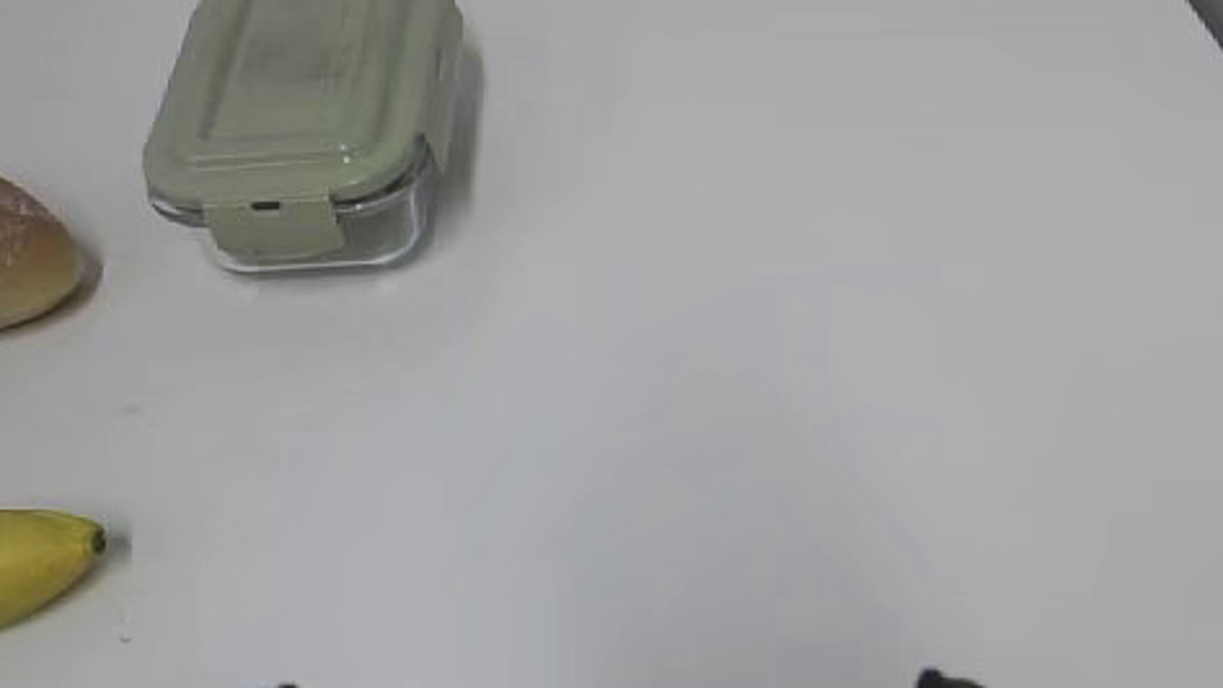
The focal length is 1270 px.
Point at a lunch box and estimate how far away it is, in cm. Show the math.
Position in the image: (306, 107)
Edge pixels: (156, 113), (456, 113)
Span in pixels = 456 - 156 = 300 px
Physical span ≈ 10.6 cm
Depth = focal length · physical span / span in pixels = 1270 · 10.6 / 300 = 44.9 cm
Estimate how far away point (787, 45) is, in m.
0.532
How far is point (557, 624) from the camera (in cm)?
38.3
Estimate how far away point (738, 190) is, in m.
0.485
